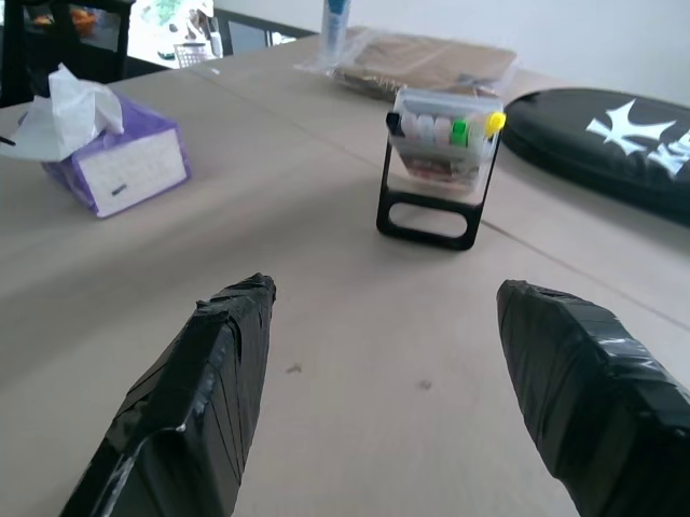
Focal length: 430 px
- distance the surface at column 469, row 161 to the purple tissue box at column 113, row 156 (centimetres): 27
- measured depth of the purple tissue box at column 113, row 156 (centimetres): 33
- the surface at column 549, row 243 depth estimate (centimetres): 32
